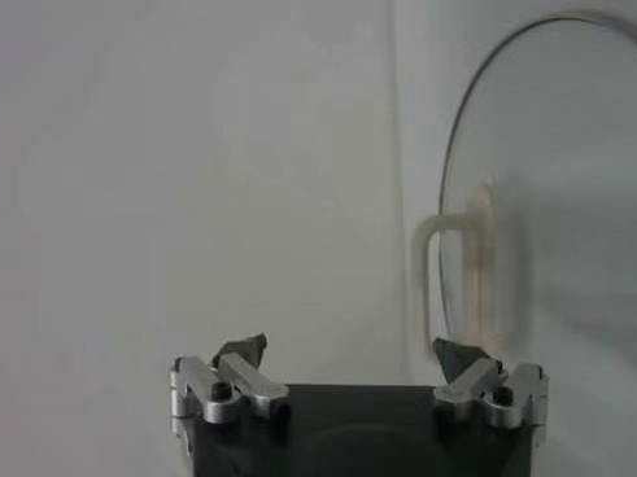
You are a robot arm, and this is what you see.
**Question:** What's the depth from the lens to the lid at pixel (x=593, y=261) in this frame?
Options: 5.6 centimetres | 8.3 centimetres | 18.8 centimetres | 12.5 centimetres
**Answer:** 18.8 centimetres

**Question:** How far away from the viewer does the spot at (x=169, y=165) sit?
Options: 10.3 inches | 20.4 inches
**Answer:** 20.4 inches

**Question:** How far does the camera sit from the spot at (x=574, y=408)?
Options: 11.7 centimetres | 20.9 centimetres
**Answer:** 20.9 centimetres

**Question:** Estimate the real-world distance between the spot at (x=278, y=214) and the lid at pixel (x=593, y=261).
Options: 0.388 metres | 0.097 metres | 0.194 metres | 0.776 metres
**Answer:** 0.388 metres

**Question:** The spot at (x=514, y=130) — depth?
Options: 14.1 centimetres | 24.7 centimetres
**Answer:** 24.7 centimetres

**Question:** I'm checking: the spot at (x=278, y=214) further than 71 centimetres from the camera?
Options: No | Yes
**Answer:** No

